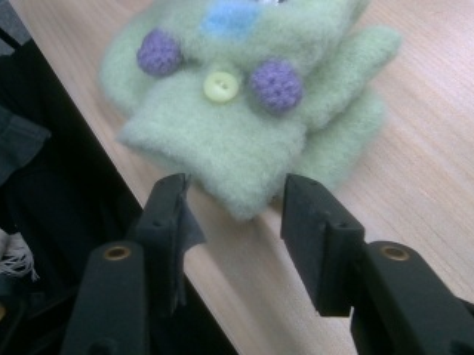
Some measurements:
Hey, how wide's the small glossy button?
approx. 0.011 meters
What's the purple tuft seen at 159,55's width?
approx. 0.015 meters
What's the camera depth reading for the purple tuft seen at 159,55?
approx. 0.108 meters
